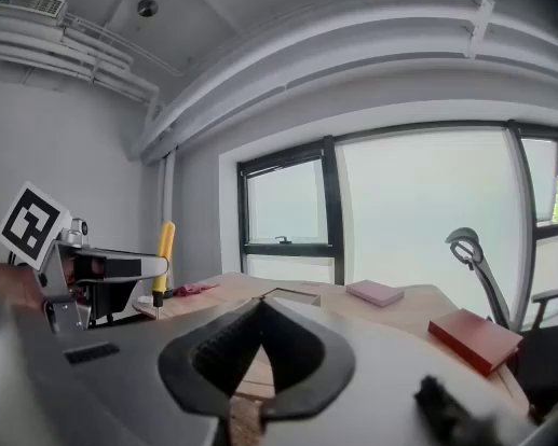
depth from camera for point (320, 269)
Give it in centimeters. 131.2 cm.
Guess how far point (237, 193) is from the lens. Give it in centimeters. 159.8 cm.
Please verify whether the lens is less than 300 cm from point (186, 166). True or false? True.
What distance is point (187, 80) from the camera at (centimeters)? 145.7 cm.
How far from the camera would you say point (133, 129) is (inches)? 55.8 in.
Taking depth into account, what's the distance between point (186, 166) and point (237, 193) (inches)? 29.7 in.
